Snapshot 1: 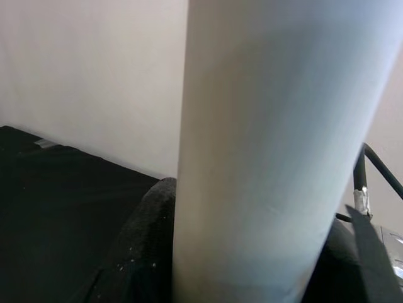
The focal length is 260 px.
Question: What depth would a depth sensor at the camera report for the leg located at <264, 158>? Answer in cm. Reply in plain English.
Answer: From the look of it, the leg located at <264, 158> is 5.6cm from the camera.

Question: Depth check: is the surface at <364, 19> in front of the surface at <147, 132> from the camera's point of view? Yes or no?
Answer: yes

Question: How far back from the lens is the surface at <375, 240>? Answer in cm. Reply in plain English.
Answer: The distance between the lens and the surface at <375, 240> is 6.4cm.

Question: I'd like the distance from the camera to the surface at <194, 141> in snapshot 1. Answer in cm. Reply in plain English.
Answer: The camera is separated from the surface at <194, 141> in snapshot 1 by 6.1cm.

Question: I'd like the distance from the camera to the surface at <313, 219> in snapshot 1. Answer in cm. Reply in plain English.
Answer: Relative to the camera, the surface at <313, 219> in snapshot 1 sits at a depth of 6.0cm.

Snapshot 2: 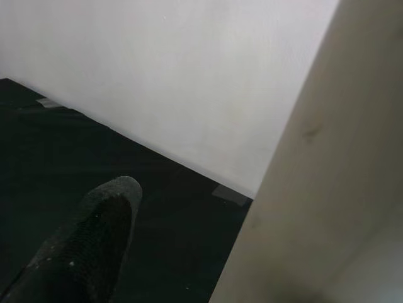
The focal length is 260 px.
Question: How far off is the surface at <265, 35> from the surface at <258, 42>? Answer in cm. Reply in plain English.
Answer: Measured in 3D, the distance from the surface at <258, 42> to the surface at <265, 35> is 1.3cm.

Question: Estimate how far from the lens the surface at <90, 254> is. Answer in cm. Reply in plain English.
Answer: The distance from the camera to the surface at <90, 254> comes out to 6.5cm.

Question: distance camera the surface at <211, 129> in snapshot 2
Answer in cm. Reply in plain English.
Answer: Looking through the camera, the surface at <211, 129> in snapshot 2 is about 45.8cm away.

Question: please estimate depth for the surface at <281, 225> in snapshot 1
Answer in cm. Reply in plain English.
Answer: The distance from the camera to the surface at <281, 225> in snapshot 1 comes out to 5.8cm.

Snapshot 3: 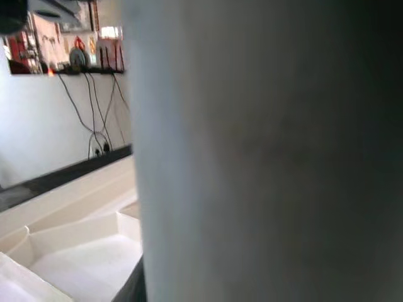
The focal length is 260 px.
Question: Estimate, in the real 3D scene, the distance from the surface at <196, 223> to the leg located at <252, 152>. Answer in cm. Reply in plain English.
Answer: The 3D distance between the surface at <196, 223> and the leg located at <252, 152> comes to 2.3cm.

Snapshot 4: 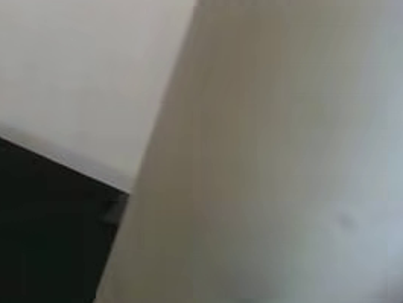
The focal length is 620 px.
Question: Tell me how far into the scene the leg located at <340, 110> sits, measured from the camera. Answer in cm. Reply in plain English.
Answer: The leg located at <340, 110> sits 6.0cm from the camera.

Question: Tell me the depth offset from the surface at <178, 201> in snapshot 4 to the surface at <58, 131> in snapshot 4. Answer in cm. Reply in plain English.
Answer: Behind the surface at <178, 201> in snapshot 4, at a greater camera distance, sits the surface at <58, 131> in snapshot 4, by 46.1cm.

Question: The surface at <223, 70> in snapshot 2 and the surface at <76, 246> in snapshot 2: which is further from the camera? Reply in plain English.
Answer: For the surface at <223, 70> in snapshot 2 versus the surface at <76, 246> in snapshot 2, the deeper object is the surface at <223, 70> in snapshot 2.

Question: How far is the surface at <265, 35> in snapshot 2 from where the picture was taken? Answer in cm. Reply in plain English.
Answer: The distance from the camera to the surface at <265, 35> in snapshot 2 is 36.6cm.

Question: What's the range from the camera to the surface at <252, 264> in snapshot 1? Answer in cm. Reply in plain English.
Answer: The surface at <252, 264> in snapshot 1 is at a depth of 5.7cm.

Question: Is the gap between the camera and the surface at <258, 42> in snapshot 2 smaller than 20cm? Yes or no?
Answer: no

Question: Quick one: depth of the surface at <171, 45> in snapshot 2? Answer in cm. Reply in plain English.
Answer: The depth of the surface at <171, 45> in snapshot 2 is 43.4cm.

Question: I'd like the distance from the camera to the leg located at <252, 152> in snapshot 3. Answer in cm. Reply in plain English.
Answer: The depth of the leg located at <252, 152> in snapshot 3 is 5.6cm.

